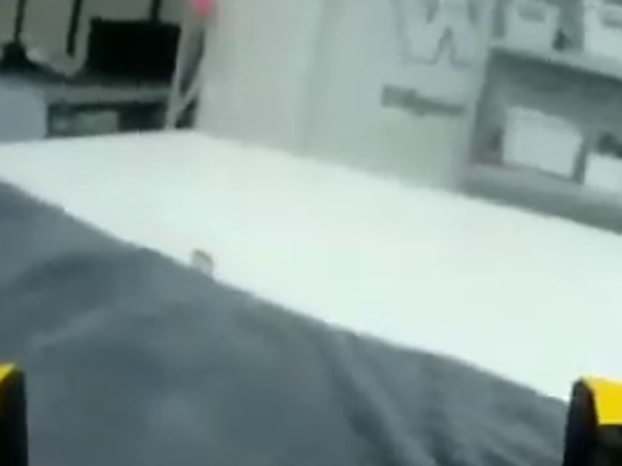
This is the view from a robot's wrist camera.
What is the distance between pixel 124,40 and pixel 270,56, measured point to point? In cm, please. Roughly 158.0 centimeters.
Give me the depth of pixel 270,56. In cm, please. 272.5 centimeters.
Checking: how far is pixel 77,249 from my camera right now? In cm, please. Pixel 77,249 sits about 42.8 centimeters away.
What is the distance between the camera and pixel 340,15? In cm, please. The camera is 272.3 centimeters from pixel 340,15.
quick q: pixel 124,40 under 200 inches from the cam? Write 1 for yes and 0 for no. 1
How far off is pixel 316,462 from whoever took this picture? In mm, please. About 251 millimeters.
